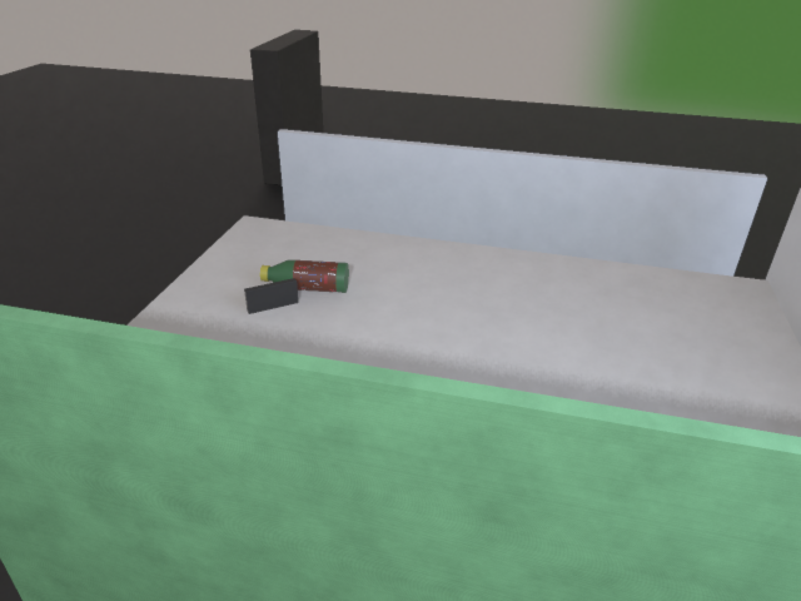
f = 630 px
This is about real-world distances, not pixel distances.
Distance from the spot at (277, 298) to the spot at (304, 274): 6.6 cm
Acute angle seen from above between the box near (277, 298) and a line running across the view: 25 deg
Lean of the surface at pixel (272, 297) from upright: 0 deg
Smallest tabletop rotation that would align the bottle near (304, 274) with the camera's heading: 86 deg
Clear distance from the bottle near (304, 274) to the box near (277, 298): 1.4 cm
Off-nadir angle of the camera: 57 deg
